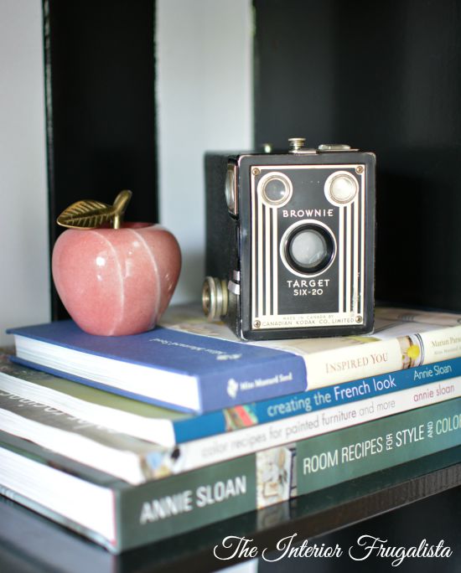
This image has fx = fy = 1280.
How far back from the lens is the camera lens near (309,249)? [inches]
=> 31.7in
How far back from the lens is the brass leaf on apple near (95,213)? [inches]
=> 32.7in
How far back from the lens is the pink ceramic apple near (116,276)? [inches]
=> 31.4in
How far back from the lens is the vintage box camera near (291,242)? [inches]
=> 31.4in
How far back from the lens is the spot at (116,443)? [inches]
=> 27.6in
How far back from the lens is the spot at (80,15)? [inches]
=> 36.2in
